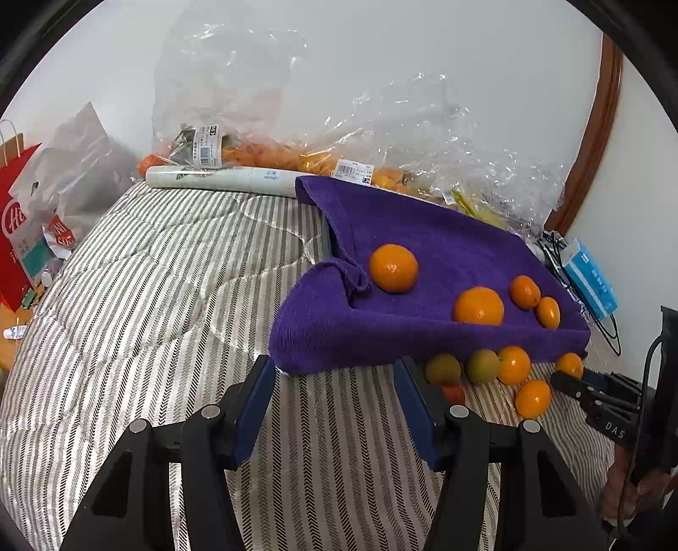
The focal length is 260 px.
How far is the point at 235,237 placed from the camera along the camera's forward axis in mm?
227

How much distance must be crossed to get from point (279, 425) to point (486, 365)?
14.3cm

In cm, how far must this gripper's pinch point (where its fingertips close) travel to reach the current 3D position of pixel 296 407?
3.5

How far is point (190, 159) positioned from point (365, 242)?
0.754 ft

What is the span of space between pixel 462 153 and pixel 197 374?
471mm

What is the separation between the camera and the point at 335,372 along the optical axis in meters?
0.15

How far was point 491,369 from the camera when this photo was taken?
0.519 ft

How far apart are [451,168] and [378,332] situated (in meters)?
0.36

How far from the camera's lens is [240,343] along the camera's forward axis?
15.4 cm

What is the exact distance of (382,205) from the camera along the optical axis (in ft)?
0.97

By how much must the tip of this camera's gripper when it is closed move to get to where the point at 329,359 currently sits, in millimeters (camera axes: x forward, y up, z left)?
(19, -4, 3)

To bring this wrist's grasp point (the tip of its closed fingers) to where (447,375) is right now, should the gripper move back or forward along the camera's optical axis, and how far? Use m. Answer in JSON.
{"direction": "forward", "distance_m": 0.020}

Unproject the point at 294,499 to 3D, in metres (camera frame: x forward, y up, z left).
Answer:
(0.096, -0.099, 0.020)

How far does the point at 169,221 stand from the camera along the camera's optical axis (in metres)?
0.22

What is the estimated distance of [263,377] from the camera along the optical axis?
9.7 cm

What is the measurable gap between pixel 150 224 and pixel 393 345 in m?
0.26

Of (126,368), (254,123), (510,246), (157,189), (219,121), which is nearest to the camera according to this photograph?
(126,368)

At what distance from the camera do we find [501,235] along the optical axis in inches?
13.21

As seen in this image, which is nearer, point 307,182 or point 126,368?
point 126,368

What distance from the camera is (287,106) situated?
0.33m

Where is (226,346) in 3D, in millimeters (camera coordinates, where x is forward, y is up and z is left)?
(150, -32, 67)

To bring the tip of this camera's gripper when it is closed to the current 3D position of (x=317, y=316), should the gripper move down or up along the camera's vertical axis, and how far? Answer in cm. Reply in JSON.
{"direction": "up", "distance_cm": 2.3}

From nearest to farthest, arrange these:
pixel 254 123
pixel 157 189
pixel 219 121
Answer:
pixel 219 121 < pixel 157 189 < pixel 254 123

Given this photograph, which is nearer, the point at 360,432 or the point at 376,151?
the point at 360,432

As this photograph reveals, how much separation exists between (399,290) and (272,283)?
0.328 ft

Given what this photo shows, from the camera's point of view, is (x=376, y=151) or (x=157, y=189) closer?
(x=157, y=189)

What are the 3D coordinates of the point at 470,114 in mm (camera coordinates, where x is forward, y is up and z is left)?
(361, 346, -262)
